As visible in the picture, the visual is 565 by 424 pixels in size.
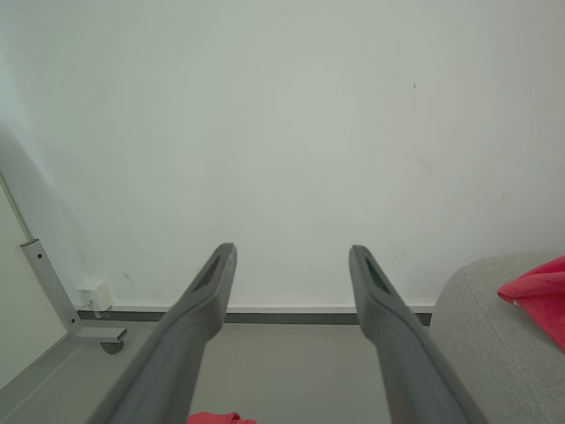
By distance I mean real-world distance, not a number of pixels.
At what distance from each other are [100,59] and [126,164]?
0.25 m

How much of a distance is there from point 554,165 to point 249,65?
0.66 metres

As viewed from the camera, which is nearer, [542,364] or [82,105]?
[542,364]

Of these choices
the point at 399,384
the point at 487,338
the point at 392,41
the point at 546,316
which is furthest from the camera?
the point at 392,41

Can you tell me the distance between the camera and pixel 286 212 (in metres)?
0.73

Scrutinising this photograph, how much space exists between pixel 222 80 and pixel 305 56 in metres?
0.19

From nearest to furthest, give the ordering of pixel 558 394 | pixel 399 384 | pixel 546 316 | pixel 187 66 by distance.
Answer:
pixel 399 384 < pixel 558 394 < pixel 546 316 < pixel 187 66

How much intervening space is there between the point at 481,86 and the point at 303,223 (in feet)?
1.51

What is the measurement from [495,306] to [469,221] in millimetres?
351

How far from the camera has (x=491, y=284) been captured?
1.173 feet

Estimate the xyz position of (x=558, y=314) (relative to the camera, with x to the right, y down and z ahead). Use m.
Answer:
(0.266, 0.097, 0.248)

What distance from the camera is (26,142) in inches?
33.55

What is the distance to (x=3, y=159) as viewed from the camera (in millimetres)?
895

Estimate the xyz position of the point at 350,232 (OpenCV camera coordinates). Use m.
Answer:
(0.166, 0.051, 0.702)

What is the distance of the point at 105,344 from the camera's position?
2.780 feet

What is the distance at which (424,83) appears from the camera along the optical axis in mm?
559

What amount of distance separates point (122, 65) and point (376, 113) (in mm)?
591

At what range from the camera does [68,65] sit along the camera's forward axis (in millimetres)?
731

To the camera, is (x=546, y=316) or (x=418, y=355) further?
(x=546, y=316)

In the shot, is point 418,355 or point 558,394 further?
point 558,394

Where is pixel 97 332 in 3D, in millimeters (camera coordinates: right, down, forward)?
(-560, 364, 854)

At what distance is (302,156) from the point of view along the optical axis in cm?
66.9

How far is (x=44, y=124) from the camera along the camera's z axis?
32.02 inches
